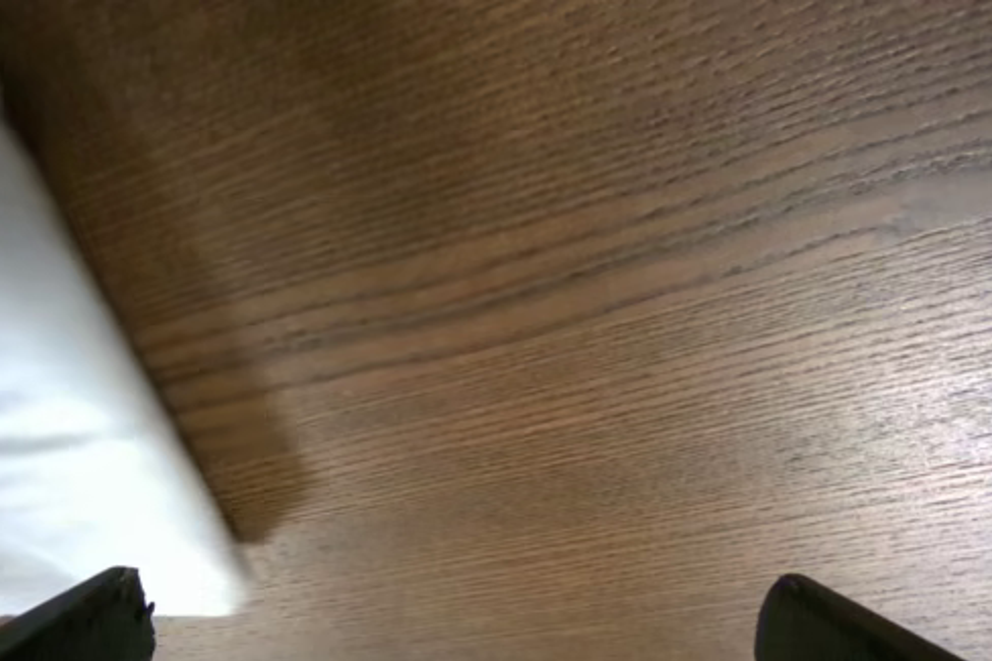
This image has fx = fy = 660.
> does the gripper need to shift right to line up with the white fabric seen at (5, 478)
No.
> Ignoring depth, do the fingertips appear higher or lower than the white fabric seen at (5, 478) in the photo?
Lower.
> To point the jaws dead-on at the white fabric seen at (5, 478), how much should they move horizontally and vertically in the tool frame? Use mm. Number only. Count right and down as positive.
[-150, 54]
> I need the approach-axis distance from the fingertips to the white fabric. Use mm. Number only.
110
